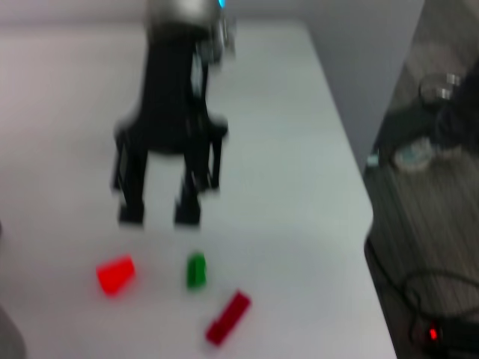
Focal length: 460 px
the green block located at (197,263) distance from lens: 40 cm
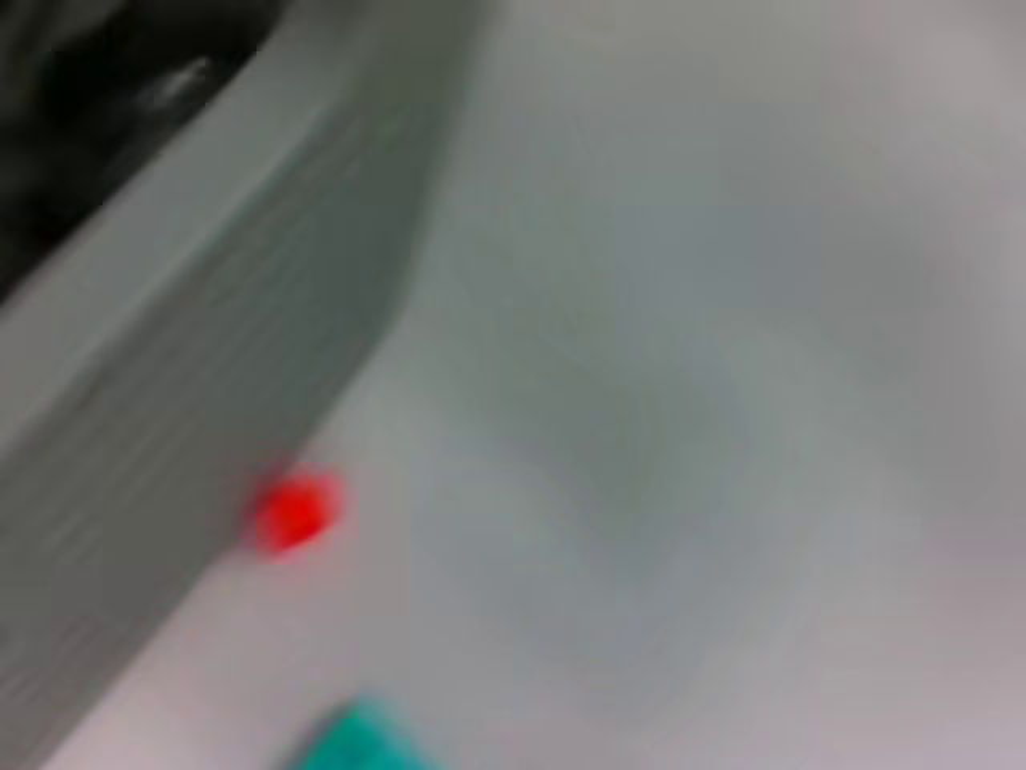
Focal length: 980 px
the small red block distance from lens: 24 cm
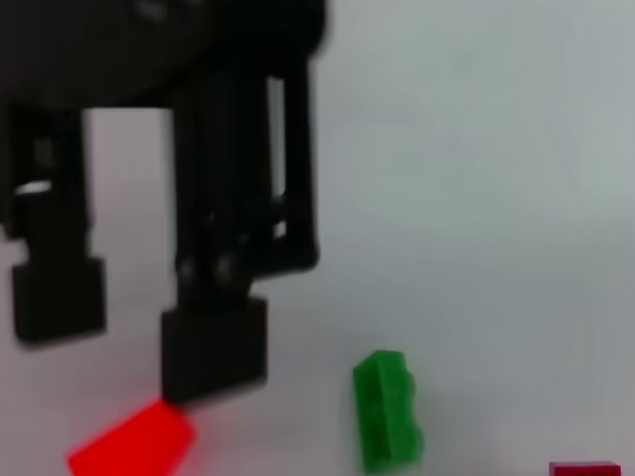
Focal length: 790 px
the green block located at (383,382) distance from lens: 22 cm
